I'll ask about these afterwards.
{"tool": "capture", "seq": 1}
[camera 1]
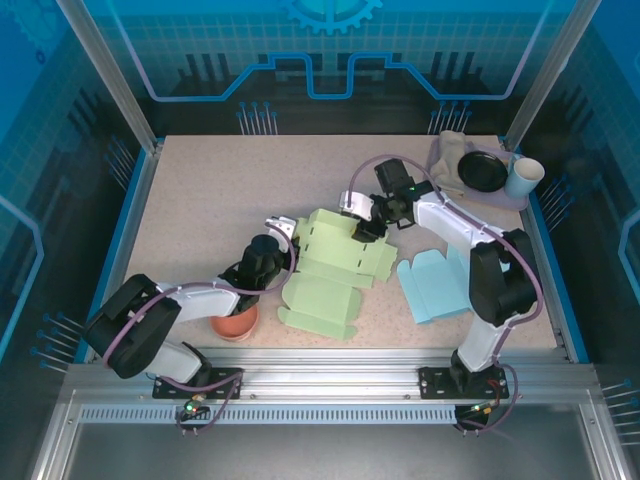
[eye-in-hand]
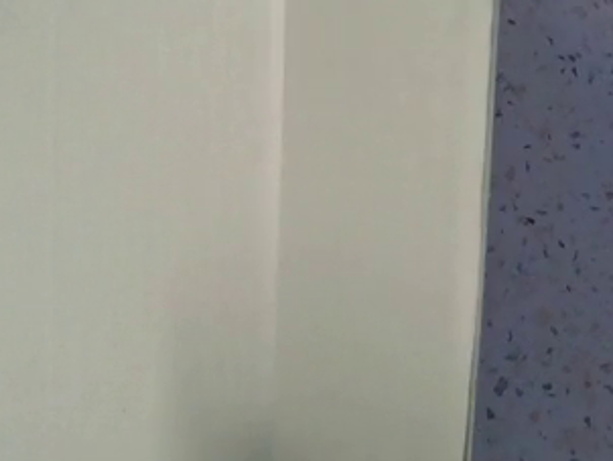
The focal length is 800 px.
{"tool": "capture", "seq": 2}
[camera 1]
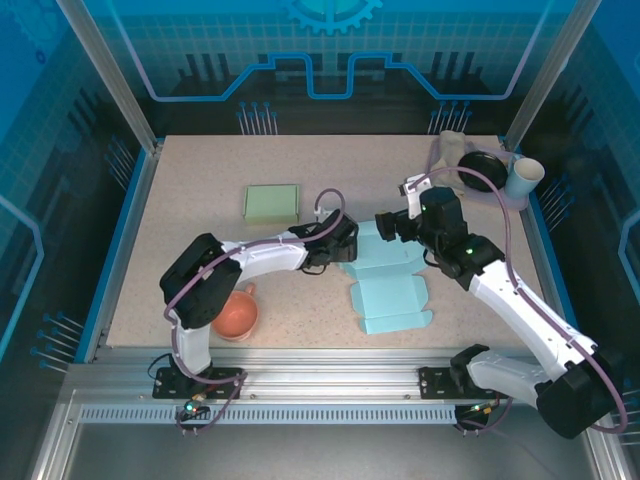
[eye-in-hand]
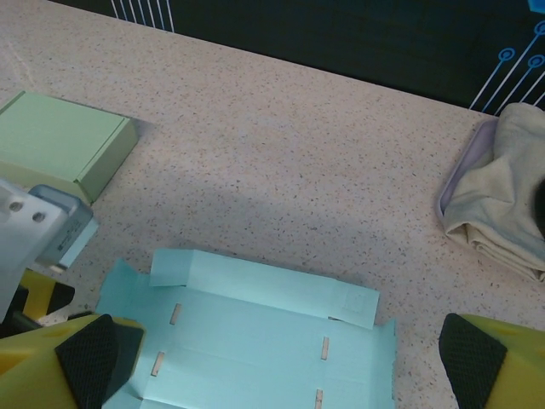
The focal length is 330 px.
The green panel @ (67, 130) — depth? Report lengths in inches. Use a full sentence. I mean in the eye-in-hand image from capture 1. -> The green panel @ (67, 130) appears at a camera distance of 5.5 inches.
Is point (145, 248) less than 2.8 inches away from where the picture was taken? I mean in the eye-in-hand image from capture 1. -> no
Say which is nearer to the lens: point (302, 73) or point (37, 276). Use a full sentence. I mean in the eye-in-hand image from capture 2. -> Depth-wise, of point (302, 73) and point (37, 276), the nearer is point (37, 276).
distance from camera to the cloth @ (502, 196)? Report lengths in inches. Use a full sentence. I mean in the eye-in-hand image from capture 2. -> The range from the camera to the cloth @ (502, 196) is 14.2 inches.
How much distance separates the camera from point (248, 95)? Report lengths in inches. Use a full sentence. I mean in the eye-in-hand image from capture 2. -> The camera is separated from point (248, 95) by 19.3 inches.
